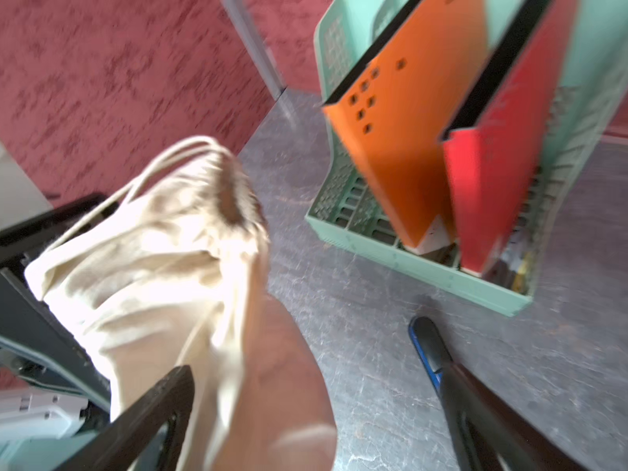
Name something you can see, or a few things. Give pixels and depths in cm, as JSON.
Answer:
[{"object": "orange folder", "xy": [402, 155], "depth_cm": 27.9}, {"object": "red folder", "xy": [487, 195], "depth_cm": 22.7}]

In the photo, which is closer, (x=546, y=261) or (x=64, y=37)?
(x=546, y=261)

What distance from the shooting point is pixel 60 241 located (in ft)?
0.384

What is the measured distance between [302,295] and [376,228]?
183 millimetres

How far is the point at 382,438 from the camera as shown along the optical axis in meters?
0.372

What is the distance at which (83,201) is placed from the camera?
0.478ft

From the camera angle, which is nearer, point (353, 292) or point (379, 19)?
point (379, 19)

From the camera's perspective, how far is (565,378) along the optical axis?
330 mm

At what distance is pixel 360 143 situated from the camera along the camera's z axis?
241 mm

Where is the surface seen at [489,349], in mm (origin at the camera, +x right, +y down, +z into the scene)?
(243, 146, 369)

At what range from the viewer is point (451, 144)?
177mm

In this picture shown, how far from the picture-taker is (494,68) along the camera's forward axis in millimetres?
179

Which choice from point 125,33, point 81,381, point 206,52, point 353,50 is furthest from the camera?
point 206,52

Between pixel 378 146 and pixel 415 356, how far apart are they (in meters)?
0.299

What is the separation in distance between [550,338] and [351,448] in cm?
30.2

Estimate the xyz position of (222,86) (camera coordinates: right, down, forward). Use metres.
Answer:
(-0.248, -0.376, 0.707)

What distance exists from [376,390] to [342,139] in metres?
0.341

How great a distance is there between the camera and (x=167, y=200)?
115 mm
